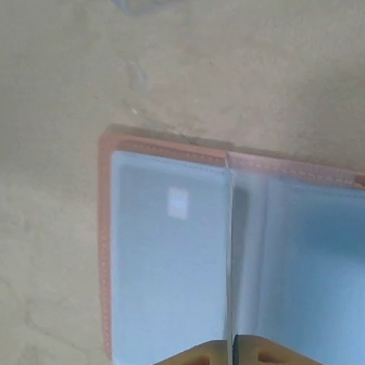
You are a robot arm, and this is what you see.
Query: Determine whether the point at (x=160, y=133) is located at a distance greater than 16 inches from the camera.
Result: No.
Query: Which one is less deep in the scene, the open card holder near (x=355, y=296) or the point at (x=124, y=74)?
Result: That would be the open card holder near (x=355, y=296).
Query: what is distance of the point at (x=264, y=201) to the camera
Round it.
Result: Depth: 5 inches.
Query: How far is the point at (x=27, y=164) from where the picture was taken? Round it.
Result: Somewhere near 8 inches.
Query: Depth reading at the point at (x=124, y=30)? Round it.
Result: The camera is 7 inches from the point at (x=124, y=30).
